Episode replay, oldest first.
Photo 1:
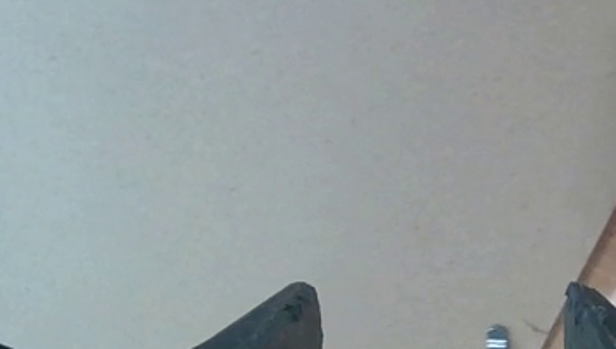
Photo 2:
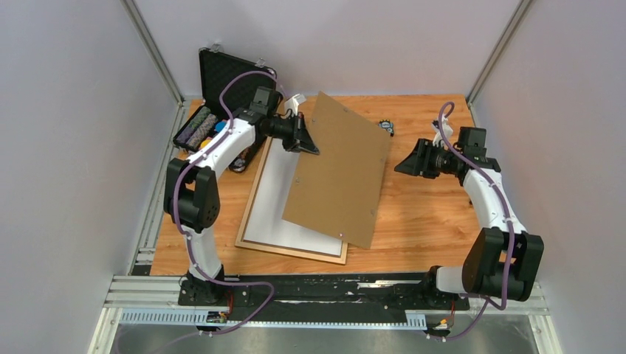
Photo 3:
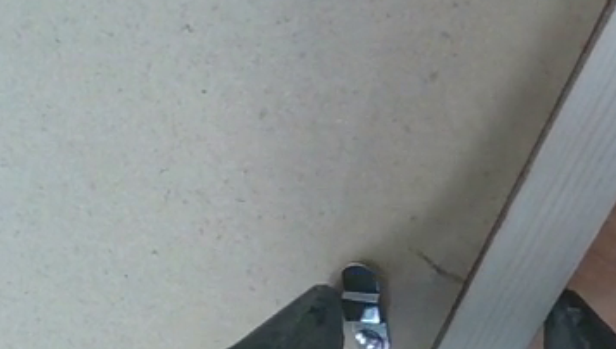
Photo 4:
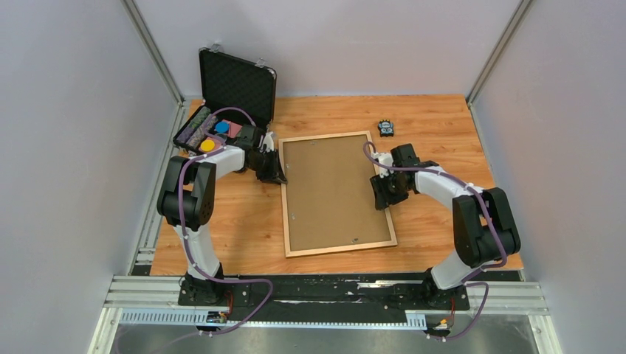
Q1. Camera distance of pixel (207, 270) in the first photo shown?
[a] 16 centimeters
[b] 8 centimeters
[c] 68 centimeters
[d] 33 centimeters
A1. d

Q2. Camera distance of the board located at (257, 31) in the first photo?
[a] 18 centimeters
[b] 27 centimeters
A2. b

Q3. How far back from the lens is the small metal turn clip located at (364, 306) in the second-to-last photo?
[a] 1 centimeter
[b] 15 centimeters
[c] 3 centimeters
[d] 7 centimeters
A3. b

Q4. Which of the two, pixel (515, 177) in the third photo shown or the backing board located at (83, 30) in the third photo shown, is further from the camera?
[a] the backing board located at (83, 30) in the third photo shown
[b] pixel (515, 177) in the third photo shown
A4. a

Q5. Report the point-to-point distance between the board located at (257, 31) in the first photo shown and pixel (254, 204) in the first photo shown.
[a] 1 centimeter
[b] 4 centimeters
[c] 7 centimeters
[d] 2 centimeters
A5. c

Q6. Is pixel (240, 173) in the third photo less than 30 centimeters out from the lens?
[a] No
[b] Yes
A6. b

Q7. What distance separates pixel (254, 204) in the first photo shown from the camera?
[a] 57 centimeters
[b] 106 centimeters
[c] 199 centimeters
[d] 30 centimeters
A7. d

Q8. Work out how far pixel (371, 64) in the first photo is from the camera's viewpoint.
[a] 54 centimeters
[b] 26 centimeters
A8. b

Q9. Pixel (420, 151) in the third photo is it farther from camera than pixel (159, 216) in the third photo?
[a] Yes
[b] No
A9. b

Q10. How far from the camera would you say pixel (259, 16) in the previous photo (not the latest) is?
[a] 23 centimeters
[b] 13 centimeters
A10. b

